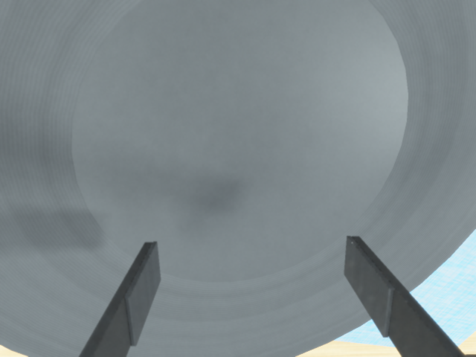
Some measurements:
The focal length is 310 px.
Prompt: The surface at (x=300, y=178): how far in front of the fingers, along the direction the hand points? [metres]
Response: 0.028

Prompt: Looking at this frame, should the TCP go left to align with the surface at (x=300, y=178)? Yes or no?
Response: No

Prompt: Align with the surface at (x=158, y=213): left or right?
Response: left

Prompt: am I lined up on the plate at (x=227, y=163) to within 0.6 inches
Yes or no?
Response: No

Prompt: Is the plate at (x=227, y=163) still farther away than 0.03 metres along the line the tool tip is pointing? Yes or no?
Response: No

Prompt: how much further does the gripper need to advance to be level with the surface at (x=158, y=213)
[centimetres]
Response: 1.6

